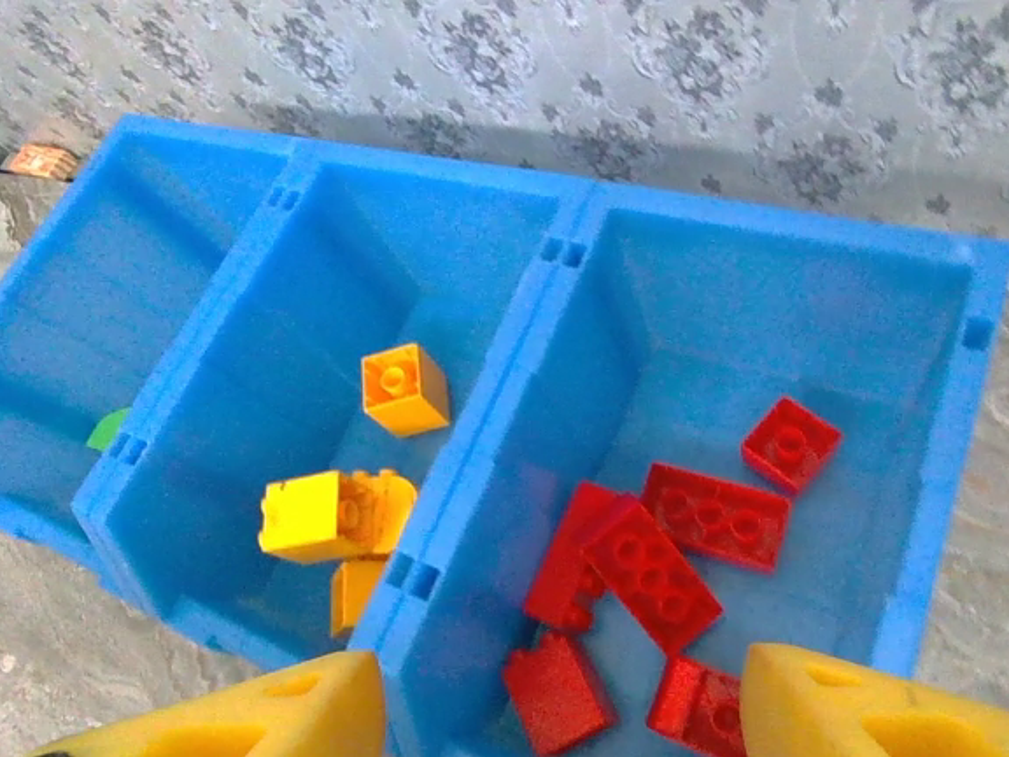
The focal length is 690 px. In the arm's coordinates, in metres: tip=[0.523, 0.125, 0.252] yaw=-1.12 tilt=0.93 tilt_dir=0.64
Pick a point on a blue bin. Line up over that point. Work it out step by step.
Blue bin: at (691, 311)
Going straight down, the gripper lands at: (693, 734)
Offset right in the picture ≈ 0.021 m
Offset up in the picture ≈ 0.176 m
Picture right, in the arm's axes = (cos(yaw), sin(yaw)) = (cos(-1.12), sin(-1.12)) = (0.436, -0.900)
Picture up, in the arm's axes = (-sin(yaw), cos(yaw)) = (0.900, 0.436)
Move = offset right * picture right + offset up * picture up = 0.021 * (0.436, -0.900) + 0.176 * (0.900, 0.436) = (0.168, 0.058) m
Goal = tip + move = (0.523, 0.125) + (0.168, 0.058) = (0.691, 0.183) m
Distance to move = sqrt(0.168^2 + 0.058^2) = 0.178 m
Lined up already (within 0.02 m)? 0.178 >= 0.02, so no
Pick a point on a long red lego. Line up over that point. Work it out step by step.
Long red lego: at (715, 517)
Going straight down, the gripper lands at: (693, 734)
Offset right in the picture ≈ 0.019 m
Offset up in the picture ≈ 0.087 m
Picture right, in the arm's axes = (cos(yaw), sin(yaw)) = (cos(-1.12), sin(-1.12)) = (0.436, -0.900)
Picture up, in the arm's axes = (-sin(yaw), cos(yaw)) = (0.900, 0.436)
Move = offset right * picture right + offset up * picture up = 0.019 * (0.436, -0.900) + 0.087 * (0.900, 0.436) = (0.087, 0.021) m
Goal = tip + move = (0.523, 0.125) + (0.087, 0.021) = (0.610, 0.146) m
Distance to move = sqrt(0.087^2 + 0.021^2) = 0.089 m
Lined up already (within 0.02 m)? 0.089 >= 0.02, so no
